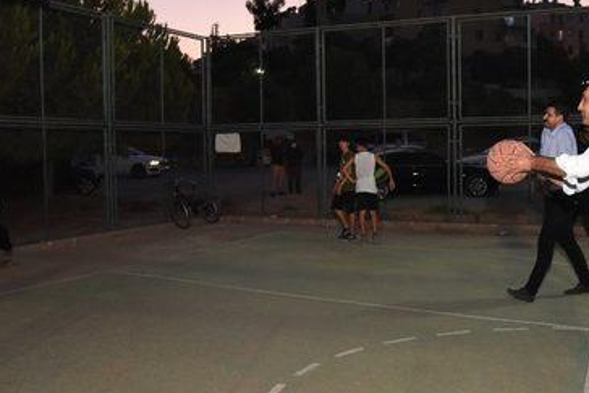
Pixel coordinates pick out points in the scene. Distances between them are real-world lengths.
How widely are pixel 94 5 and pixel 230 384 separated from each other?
1564 centimetres

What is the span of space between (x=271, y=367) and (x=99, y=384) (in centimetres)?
134

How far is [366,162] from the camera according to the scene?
1383 cm

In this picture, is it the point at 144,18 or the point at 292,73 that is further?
the point at 292,73

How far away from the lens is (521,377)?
6291mm

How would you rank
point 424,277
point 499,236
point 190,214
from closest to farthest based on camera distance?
point 424,277 → point 499,236 → point 190,214

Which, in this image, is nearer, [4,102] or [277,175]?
[4,102]

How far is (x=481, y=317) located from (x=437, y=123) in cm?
853

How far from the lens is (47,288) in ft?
35.3

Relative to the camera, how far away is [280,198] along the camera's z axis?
22.6 m

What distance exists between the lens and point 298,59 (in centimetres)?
5056

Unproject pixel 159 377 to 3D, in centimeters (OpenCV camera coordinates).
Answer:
(-106, 143, 663)

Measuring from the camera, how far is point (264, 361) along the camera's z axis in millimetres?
7002

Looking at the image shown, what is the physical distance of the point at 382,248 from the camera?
45.6 feet

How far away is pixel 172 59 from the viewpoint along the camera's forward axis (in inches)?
841

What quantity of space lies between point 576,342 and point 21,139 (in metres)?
13.3

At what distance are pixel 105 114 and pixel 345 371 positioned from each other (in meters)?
11.2

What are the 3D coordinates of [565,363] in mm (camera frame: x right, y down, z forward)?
(2230, 1373, 6648)

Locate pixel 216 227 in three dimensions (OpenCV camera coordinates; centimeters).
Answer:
(-165, 65, 1769)

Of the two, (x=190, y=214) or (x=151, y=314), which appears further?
(x=190, y=214)

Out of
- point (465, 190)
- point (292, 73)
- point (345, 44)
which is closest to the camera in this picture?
point (465, 190)

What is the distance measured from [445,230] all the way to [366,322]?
819cm

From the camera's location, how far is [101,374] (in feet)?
22.2
